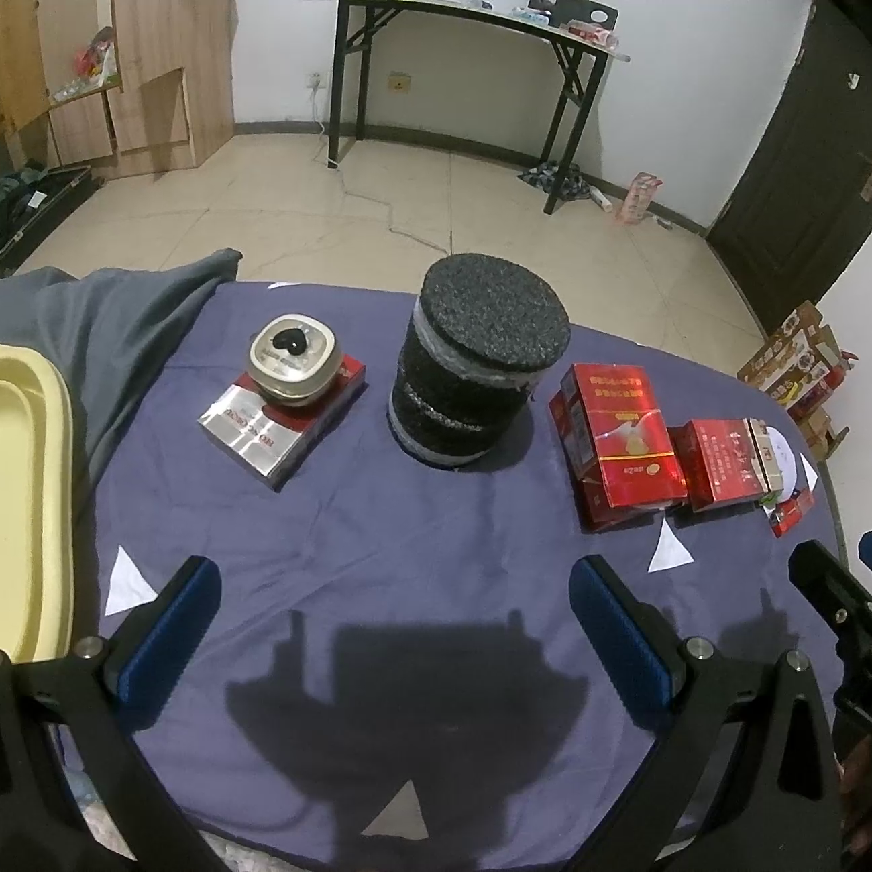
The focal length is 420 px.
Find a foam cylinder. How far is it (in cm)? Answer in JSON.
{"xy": [489, 325], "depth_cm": 15.7}
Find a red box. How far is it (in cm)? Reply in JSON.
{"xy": [608, 419], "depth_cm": 20.7}
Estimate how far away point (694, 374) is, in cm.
29.6
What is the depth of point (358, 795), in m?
0.15
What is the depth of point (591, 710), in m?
0.18
